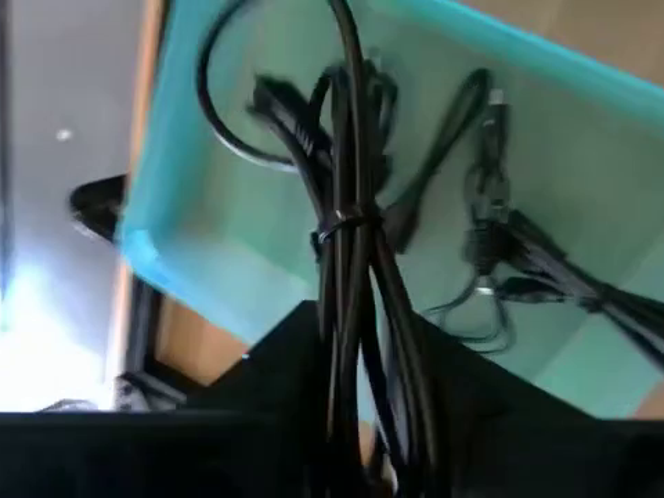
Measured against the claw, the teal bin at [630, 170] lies right.
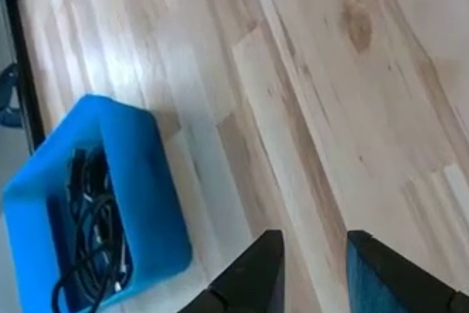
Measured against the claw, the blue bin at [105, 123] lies left.
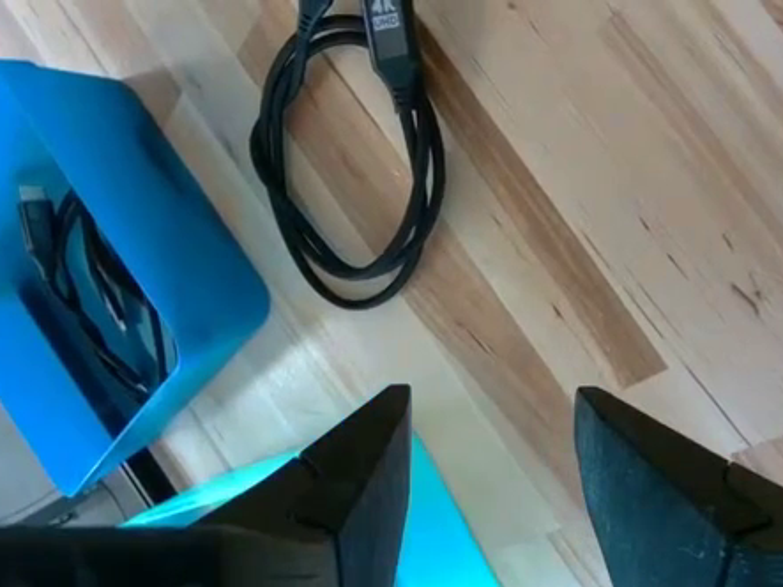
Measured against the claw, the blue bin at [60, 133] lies left.
